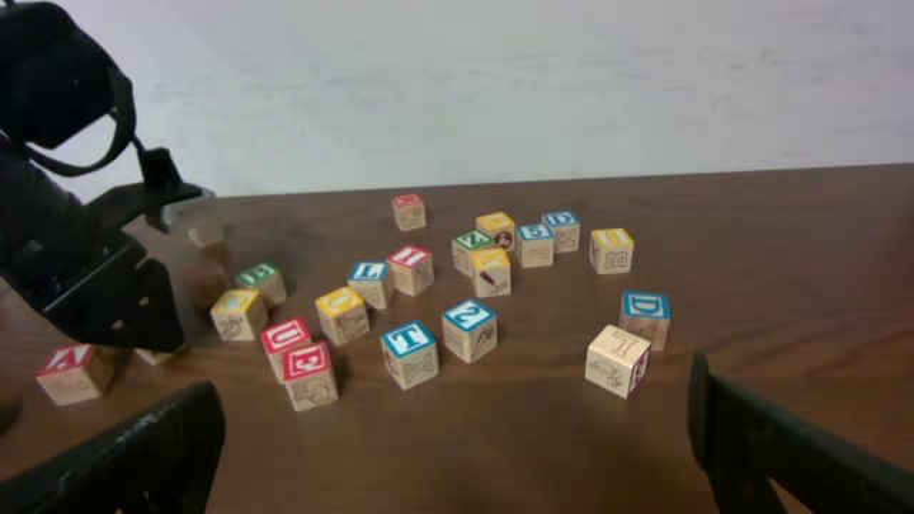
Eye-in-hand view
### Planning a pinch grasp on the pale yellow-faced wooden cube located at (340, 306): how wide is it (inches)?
About 1.6 inches across.

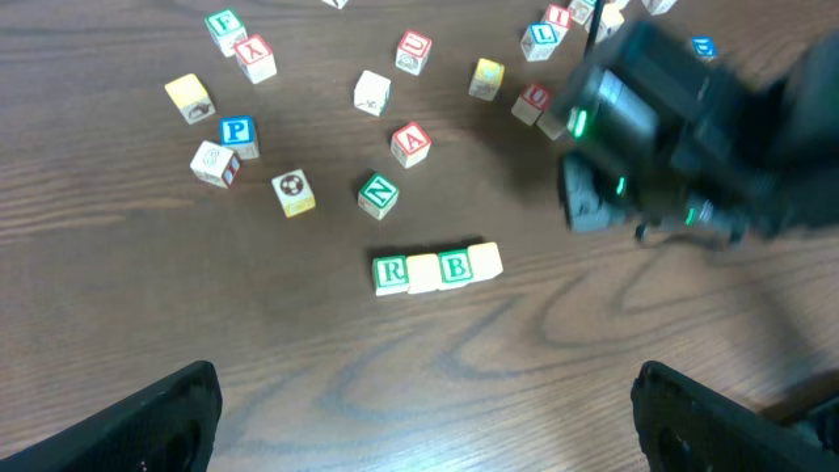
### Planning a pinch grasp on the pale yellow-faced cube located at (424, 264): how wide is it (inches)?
About 1.2 inches across.

